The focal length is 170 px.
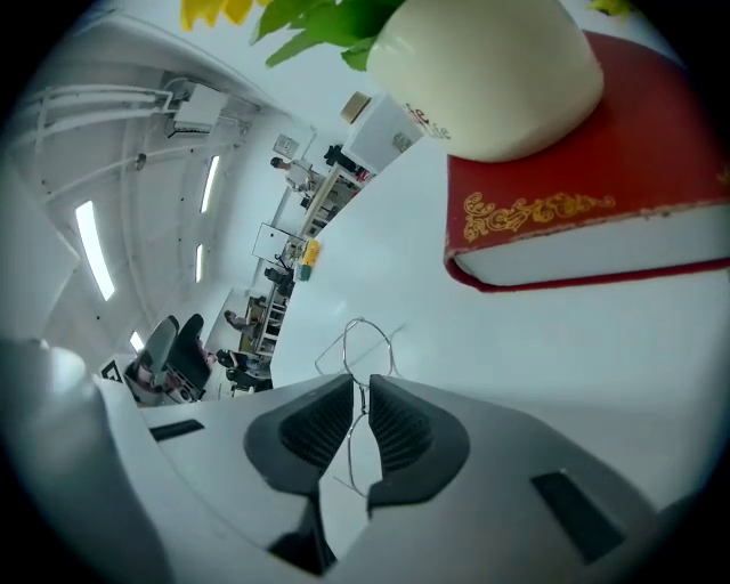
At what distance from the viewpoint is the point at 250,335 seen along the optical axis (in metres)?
3.717

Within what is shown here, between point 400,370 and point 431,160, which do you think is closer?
point 400,370

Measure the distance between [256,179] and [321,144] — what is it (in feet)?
6.485

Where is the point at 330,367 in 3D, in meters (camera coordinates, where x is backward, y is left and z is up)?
(-0.248, 0.052, -0.120)

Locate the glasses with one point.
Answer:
[367, 347]

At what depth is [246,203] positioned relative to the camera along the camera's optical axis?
406.7 cm

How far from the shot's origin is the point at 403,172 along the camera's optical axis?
0.837 ft

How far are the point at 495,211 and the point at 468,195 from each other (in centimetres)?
2.1

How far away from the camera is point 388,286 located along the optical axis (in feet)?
0.644

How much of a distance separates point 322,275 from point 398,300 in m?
0.307

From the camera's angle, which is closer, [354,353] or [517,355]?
[517,355]

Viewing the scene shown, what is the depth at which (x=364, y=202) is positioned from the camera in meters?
0.358

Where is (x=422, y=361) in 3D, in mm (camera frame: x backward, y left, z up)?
(-126, -46, -56)

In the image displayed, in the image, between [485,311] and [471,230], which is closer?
[471,230]

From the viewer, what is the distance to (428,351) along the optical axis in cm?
12.5

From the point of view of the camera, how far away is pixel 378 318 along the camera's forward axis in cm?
19.3

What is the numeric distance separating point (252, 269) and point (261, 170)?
334.0 centimetres

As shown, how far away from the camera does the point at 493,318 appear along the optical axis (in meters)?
0.092
